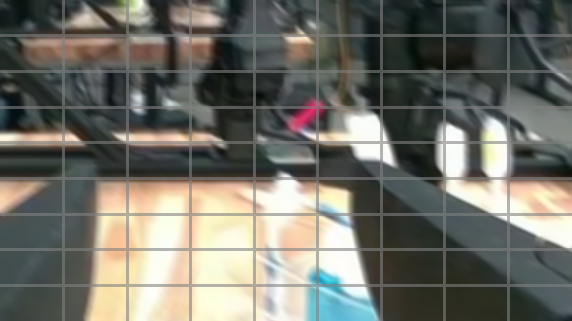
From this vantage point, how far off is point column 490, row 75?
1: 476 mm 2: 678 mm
1
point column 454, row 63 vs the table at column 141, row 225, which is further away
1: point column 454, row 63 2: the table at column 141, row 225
2
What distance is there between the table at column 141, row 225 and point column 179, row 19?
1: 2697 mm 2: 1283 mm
2
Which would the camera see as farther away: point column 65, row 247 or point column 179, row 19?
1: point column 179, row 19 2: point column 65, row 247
1
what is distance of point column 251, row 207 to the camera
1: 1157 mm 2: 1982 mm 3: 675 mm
3
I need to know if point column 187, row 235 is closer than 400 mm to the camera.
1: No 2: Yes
1
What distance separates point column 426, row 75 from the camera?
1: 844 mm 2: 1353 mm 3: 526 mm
3
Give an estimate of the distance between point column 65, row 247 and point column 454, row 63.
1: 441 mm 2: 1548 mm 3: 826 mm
1
